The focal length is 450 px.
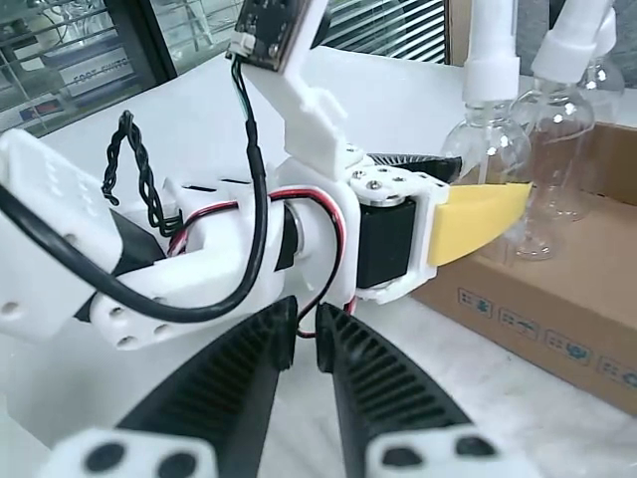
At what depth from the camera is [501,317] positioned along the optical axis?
9.01 inches

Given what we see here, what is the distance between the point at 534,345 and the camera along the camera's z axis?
22.2cm

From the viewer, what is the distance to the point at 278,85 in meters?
0.139

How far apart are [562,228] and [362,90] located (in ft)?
1.025

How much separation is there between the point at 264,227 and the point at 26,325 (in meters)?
0.068

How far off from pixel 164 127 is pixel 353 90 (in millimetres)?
227

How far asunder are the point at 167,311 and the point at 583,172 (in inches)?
10.14

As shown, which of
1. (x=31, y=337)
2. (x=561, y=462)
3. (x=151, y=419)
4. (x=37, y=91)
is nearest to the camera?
(x=151, y=419)

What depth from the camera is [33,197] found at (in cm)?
10.4

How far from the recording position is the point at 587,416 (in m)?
0.207

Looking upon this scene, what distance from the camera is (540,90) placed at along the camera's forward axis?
0.232 m

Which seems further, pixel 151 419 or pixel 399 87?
pixel 399 87

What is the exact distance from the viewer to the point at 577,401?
0.213 m

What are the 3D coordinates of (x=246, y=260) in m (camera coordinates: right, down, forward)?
(-0.026, 0.007, 0.141)

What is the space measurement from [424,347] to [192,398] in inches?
7.01

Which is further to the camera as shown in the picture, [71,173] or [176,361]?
[176,361]

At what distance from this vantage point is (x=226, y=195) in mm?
154

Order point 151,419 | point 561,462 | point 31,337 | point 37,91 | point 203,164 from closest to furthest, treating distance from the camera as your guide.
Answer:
point 151,419
point 31,337
point 561,462
point 203,164
point 37,91

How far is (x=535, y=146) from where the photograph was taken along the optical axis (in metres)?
0.245

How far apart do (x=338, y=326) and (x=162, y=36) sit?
0.624 meters

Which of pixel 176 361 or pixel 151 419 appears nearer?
pixel 151 419

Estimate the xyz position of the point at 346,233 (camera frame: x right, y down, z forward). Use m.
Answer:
(0.006, -0.002, 0.151)

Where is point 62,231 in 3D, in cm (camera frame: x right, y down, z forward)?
(-6.4, -0.2, 10.9)
